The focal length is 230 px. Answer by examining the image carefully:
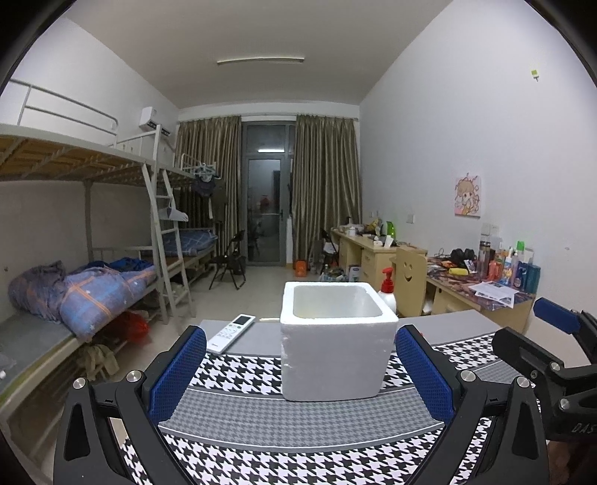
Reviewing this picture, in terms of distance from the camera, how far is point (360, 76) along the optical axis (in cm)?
250.9

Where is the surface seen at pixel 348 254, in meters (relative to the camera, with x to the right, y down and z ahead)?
(0.595, -0.057, 2.783)

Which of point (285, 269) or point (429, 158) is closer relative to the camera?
point (429, 158)

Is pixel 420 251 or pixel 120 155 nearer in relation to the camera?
pixel 120 155

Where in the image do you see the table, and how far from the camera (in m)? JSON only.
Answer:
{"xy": [452, 325], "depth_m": 0.567}

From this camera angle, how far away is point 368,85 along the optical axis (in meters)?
2.756

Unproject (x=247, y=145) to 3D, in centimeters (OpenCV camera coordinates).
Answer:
(-93.7, -204.2, 368.7)

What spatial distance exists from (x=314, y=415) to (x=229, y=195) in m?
3.807

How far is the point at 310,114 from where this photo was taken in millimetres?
3476

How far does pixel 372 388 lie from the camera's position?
0.332 m

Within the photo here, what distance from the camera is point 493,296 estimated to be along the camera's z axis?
750 millimetres

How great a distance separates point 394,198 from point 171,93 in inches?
151.87

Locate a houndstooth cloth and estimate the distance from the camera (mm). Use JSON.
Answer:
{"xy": [299, 448], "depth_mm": 239}

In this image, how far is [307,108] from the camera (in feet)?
11.334

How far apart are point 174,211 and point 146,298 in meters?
1.009

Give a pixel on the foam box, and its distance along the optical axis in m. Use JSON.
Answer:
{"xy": [336, 336], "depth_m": 0.304}

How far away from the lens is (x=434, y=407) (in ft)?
0.209

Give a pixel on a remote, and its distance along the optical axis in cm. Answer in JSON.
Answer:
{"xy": [232, 333], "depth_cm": 51.7}

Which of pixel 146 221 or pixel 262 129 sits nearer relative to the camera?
pixel 146 221

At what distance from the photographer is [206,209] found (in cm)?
364.2

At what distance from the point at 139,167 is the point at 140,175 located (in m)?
0.407
